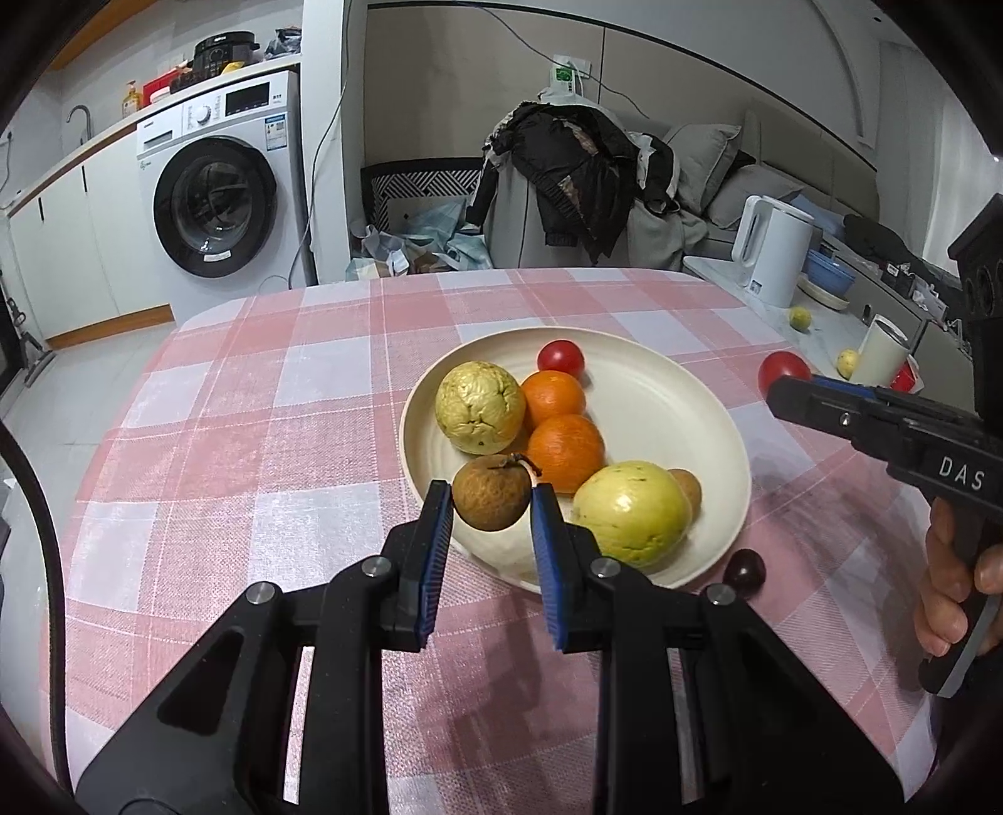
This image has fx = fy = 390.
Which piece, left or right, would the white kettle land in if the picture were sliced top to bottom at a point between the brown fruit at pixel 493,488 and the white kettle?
Right.
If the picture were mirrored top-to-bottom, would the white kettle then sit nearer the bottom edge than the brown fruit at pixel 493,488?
Yes.
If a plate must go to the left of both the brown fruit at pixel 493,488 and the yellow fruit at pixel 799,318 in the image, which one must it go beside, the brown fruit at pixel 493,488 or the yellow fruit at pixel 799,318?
The brown fruit.
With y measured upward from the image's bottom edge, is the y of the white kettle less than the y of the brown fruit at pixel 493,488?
No.
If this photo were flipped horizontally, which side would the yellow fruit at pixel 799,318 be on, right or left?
Left.
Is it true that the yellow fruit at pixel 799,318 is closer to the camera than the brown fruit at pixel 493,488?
No.
